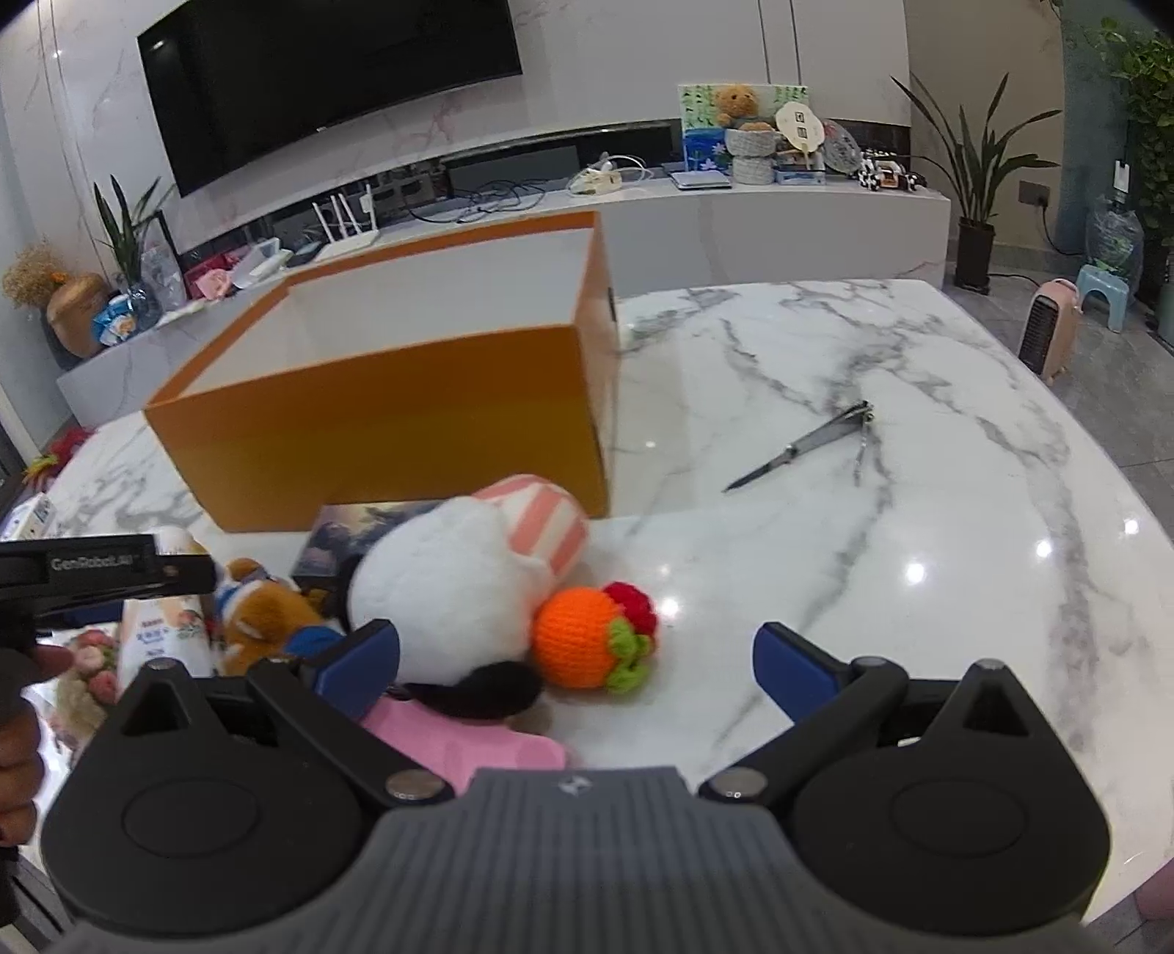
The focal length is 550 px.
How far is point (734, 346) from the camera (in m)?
0.428
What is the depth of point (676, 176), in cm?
137.1
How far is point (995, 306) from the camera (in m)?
1.269
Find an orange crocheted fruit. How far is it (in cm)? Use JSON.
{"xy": [580, 635], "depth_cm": 20.8}
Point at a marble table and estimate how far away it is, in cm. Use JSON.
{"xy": [881, 588], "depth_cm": 23.9}
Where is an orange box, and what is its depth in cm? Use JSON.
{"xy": [397, 434], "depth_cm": 27.4}
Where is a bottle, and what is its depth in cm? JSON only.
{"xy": [166, 624], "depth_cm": 20.7}
